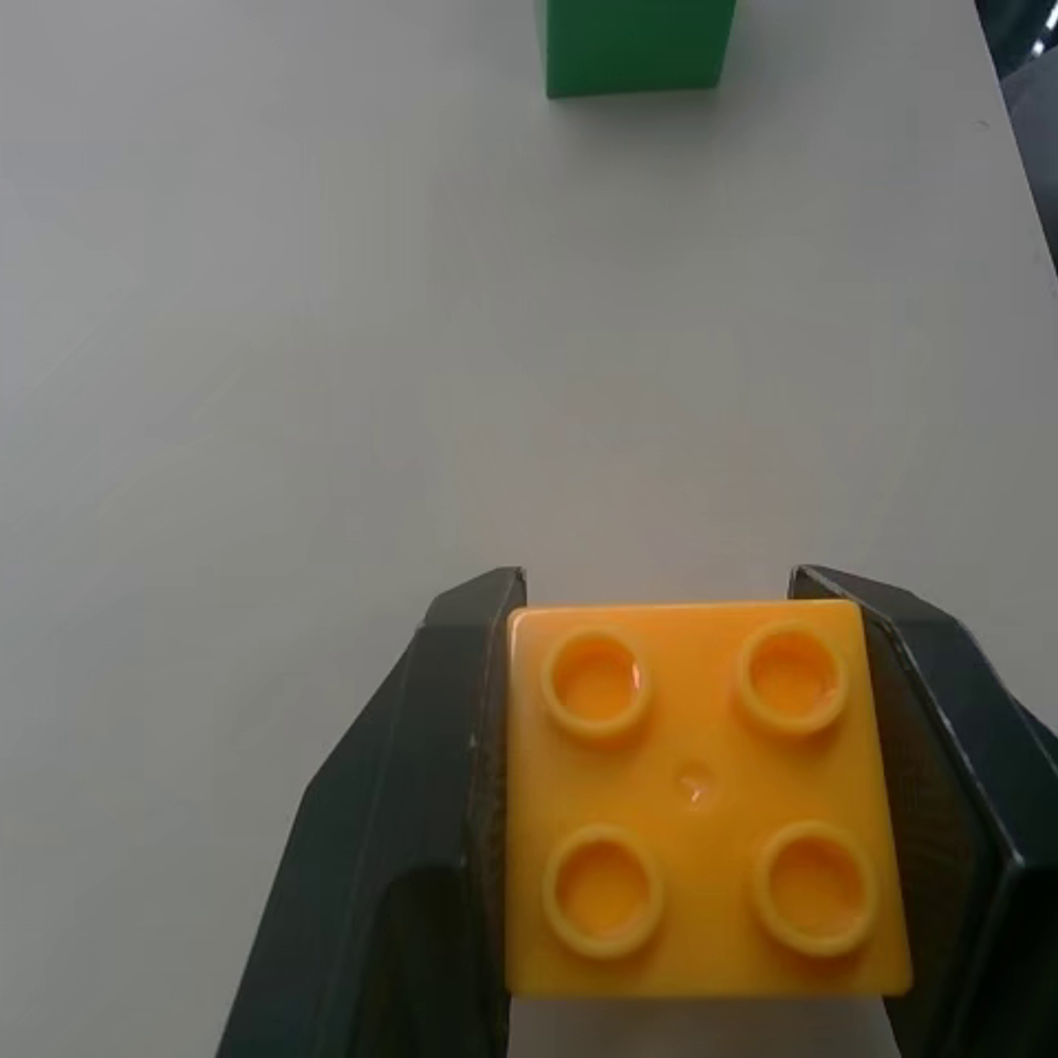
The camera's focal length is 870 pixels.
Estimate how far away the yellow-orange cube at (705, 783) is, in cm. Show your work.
Actual span: about 3.2 cm
Opposite edges: (702, 604), (709, 994)
Span in the image = sqrt((709 - 702)^2 + (994 - 604)^2) = 390 px
Depth = focal length * actual span / span in the image = 870 * 3.2 / 390 = 7.1 cm
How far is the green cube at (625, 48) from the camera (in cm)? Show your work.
Actual span: about 3.0 cm
Opposite edges: (543, 48), (724, 48)
Span in the image = 724 - 543 = 181 px
Depth = focal length * actual span / span in the image = 870 * 3.0 / 181 = 14.4 cm
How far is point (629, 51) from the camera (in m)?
0.141
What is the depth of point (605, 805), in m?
0.073
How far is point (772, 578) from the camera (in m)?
0.113
